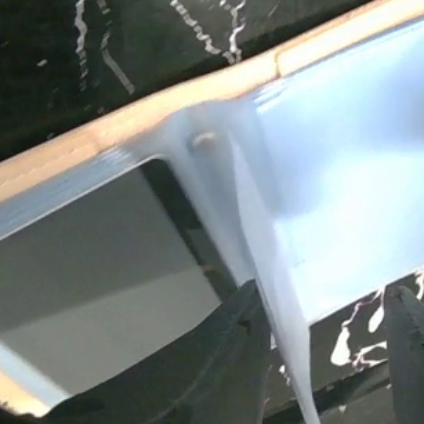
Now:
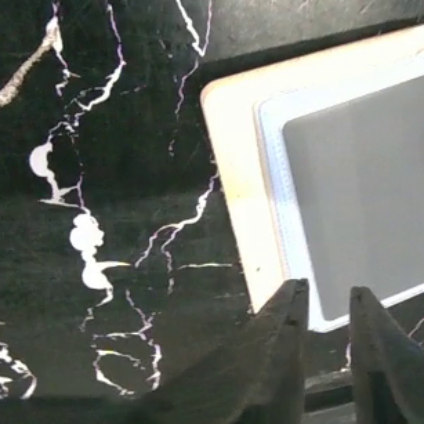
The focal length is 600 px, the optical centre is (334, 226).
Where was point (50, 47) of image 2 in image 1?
out of view
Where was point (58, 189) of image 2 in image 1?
out of view
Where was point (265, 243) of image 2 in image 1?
[3, 375]
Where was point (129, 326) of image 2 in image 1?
out of view
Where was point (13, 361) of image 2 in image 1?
out of view
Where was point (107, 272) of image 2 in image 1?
out of view
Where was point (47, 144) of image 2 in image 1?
out of view
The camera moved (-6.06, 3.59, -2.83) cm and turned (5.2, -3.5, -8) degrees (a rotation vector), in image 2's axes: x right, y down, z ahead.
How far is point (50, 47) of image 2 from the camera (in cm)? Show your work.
Same point in image 1: out of view, so can't triangulate
Depth by eye: about 13.0 cm
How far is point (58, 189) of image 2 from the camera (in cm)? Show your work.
Same point in image 1: out of view, so can't triangulate
Depth by eye: about 15.2 cm
